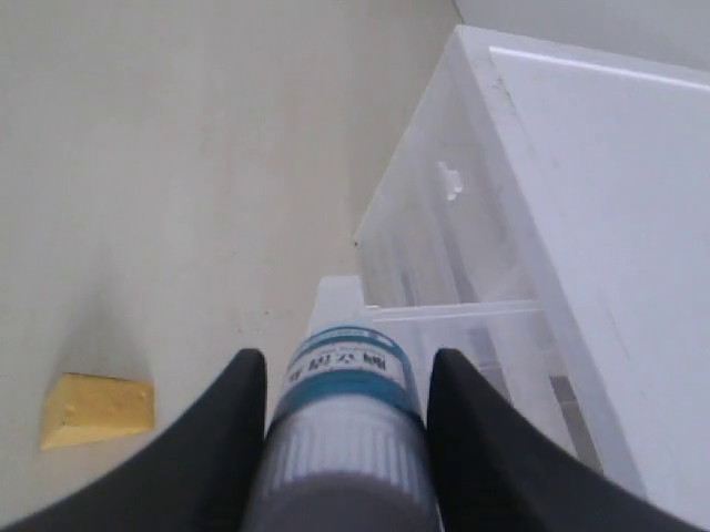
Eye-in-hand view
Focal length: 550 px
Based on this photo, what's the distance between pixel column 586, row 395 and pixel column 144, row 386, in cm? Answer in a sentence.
The real-world distance between pixel column 586, row 395 and pixel column 144, row 386 is approximately 30.0cm.

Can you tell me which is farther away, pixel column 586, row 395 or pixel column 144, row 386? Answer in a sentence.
Of pixel column 586, row 395 and pixel column 144, row 386, the one sitting further away is pixel column 144, row 386.

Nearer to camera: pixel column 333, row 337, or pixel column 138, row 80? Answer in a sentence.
Weighing pixel column 333, row 337 against pixel column 138, row 80 for camera distance, the nearer is pixel column 333, row 337.

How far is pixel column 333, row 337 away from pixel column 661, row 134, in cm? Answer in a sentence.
The straight-line distance between pixel column 333, row 337 and pixel column 661, row 134 is 34.1cm.

